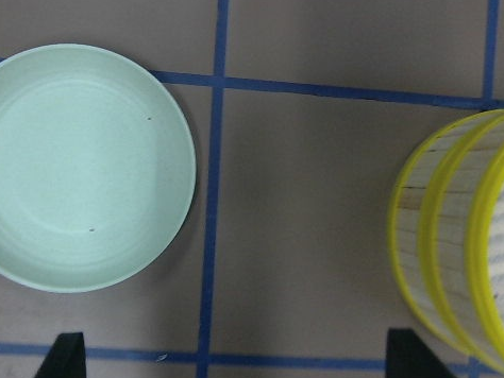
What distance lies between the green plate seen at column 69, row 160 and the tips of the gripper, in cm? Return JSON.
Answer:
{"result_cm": 28.8}
